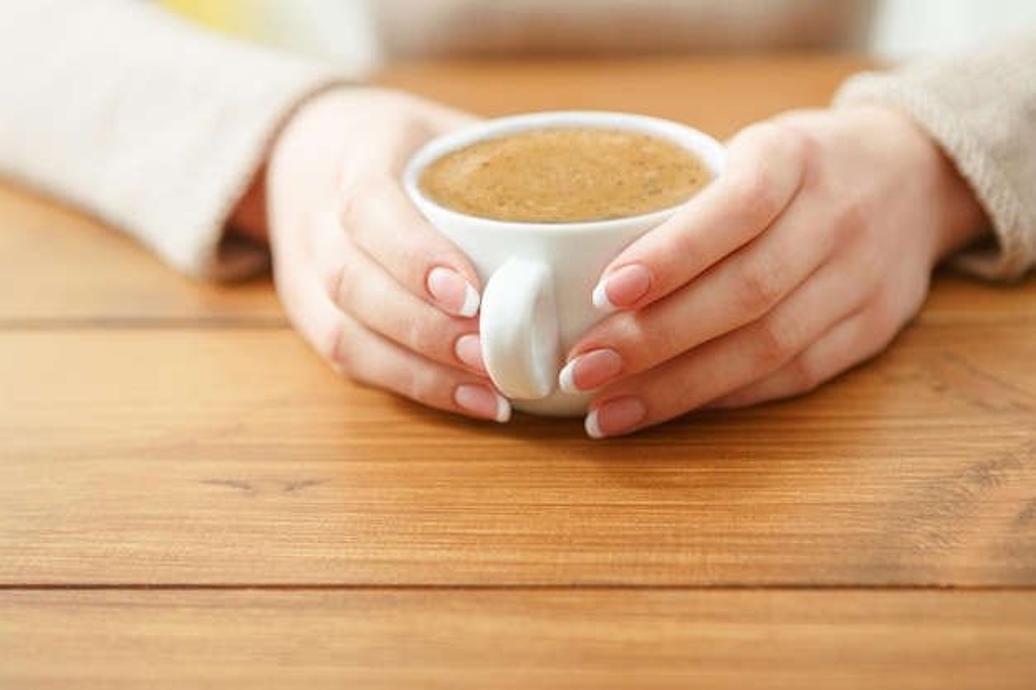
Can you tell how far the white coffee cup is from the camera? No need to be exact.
The camera is 48 cm from the white coffee cup.
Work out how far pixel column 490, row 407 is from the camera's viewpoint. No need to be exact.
Close to 52 cm.
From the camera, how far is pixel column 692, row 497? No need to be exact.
Around 48 cm.
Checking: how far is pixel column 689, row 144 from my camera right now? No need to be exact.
Depth: 53 cm.
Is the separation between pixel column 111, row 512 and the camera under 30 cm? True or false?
false
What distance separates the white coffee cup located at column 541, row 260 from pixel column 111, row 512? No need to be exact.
14 cm or so.
